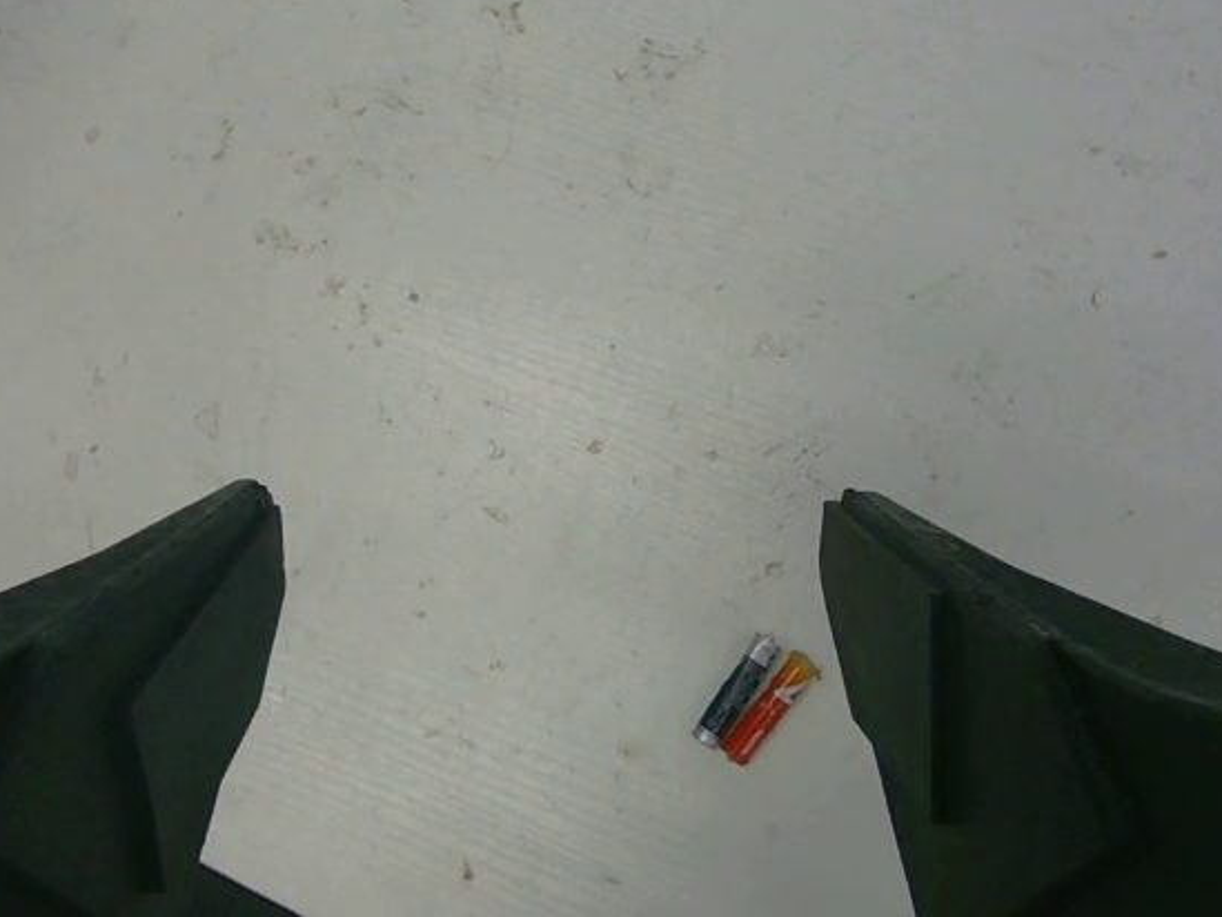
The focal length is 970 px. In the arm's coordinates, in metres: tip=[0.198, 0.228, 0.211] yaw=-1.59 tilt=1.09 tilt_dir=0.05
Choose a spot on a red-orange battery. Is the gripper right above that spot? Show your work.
Red-orange battery: at (795, 673)
Spot straight below the gripper: (633, 552)
Offset right in the picture ≈ 0.056 m
Offset up in the picture ≈ -0.041 m
Picture right, in the arm's axes = (cos(yaw), sin(yaw)) = (cos(-1.59), sin(-1.59)) = (-0.019, -1.000)
Picture up, in the arm's axes = (-sin(yaw), cos(yaw)) = (1.000, -0.019)
Move = offset right × picture right + offset up × picture up = 0.056 × (-0.019, -1.000) + (-0.041) × (1.000, -0.019) = (-0.042, -0.055) m
Target = tip + move = (0.198, 0.228) + (-0.042, -0.055) = (0.156, 0.173) m
Distance to move = √((-0.042)² + (-0.055)²) = 0.069 m
Lined up (within 0.02 m)? 0.069 ≥ 0.02, so no
